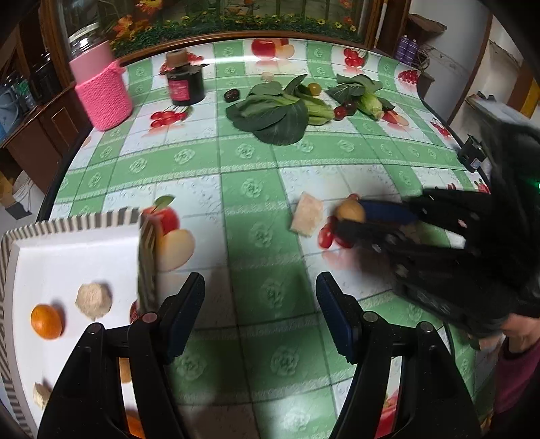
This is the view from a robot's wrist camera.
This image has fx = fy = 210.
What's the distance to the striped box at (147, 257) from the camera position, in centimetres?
Roughly 13.2 centimetres.
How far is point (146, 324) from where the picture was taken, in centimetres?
6.7 centimetres.
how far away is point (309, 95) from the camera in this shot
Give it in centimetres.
Approximately 24.6 centimetres.
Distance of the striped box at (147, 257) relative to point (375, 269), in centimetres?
It's about 18.3 centimetres.
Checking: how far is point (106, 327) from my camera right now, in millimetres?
Looks like 116 millimetres.
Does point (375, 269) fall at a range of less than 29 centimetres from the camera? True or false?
True
